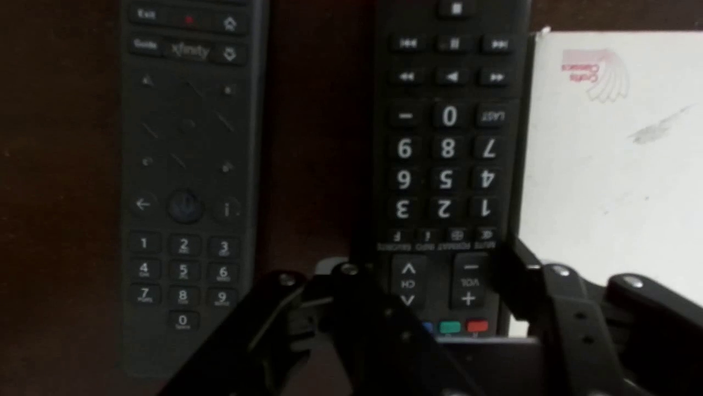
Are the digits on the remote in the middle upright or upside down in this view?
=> The digits on the middle remote appear upside down.
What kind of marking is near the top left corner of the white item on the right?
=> It has a faded reddish logo made of curved lines with small upside-down text beside it.
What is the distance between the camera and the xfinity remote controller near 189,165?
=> 5.3 inches.
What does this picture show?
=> Two dark remote controls lie side by side on a dark brown surface next to a white booklet-like item, with black gripper fingers reaching in from the bottom.
